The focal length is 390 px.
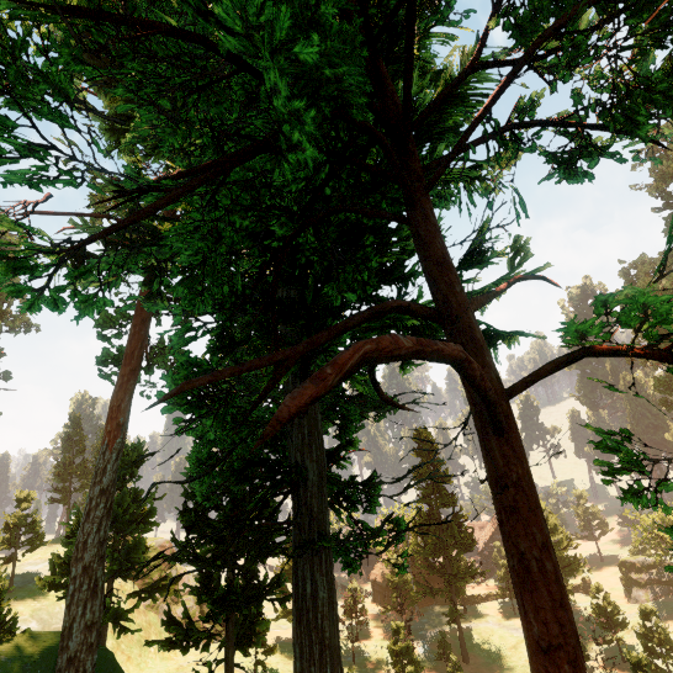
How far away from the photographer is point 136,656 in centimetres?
3686

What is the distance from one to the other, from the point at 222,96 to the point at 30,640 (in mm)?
27492

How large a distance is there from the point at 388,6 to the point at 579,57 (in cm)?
590

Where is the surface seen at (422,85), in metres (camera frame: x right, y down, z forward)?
(3.08, -8.99, 13.96)

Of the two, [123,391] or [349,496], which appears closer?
[349,496]

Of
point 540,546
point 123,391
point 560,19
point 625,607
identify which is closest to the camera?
point 540,546

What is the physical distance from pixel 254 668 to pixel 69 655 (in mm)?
22457

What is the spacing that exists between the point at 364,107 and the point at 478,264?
13.6 m

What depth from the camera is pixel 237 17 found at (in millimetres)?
2402

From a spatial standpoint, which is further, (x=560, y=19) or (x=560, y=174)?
(x=560, y=174)

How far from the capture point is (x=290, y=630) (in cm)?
5177

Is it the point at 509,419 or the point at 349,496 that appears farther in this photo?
the point at 349,496

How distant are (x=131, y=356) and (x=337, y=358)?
27.5 metres

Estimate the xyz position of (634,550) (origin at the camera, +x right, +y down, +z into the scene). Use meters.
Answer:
(40.31, 28.90, 53.58)

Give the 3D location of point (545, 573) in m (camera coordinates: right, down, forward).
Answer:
(1.91, 2.16, 3.62)

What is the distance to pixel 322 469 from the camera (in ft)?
44.9

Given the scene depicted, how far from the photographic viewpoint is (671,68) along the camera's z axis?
4.84 metres

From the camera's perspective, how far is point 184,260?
5.62 metres

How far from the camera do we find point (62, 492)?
54961 mm

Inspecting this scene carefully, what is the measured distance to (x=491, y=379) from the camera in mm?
4184

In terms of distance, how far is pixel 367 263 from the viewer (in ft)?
19.6

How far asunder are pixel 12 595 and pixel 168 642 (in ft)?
82.0

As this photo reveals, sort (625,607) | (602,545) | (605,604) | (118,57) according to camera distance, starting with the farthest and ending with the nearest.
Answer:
(602,545) > (625,607) > (605,604) > (118,57)
